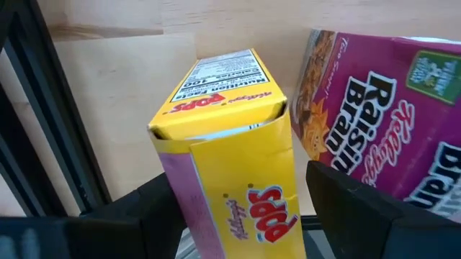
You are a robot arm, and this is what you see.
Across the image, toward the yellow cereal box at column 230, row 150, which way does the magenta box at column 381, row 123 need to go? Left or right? left
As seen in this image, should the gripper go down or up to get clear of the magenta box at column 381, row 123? down
